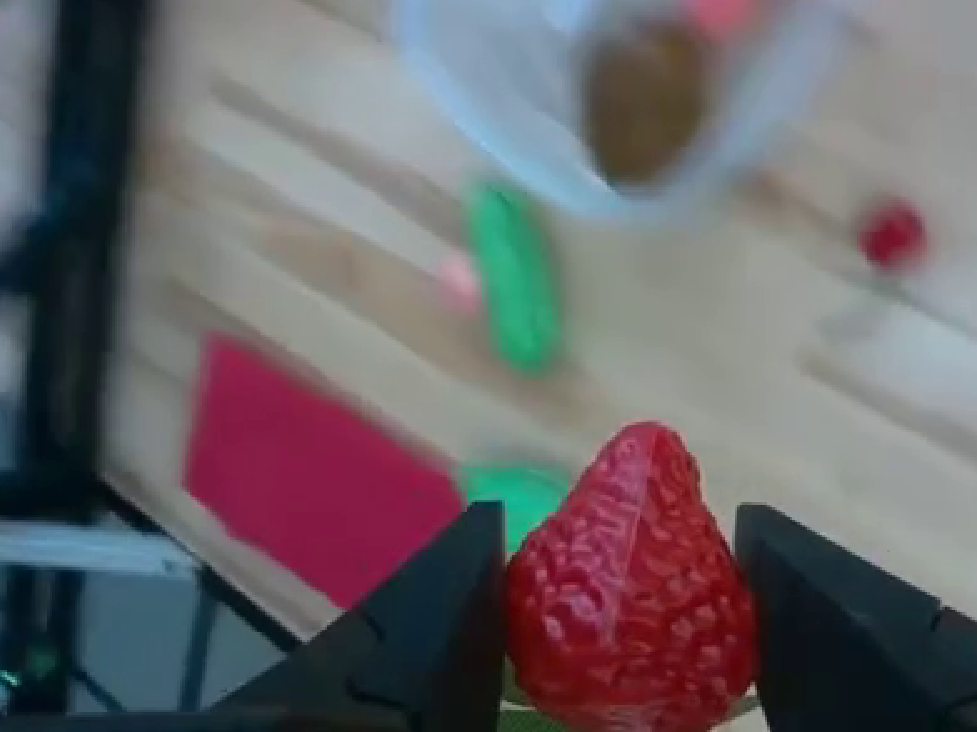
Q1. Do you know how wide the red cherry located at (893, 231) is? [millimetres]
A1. 23 millimetres or so.

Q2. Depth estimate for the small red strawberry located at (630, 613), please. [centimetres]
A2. About 9.3 centimetres from the camera.

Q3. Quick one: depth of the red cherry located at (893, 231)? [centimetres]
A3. 29.5 centimetres.

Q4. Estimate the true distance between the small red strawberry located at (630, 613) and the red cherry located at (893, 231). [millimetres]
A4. Straight line: 246 millimetres.

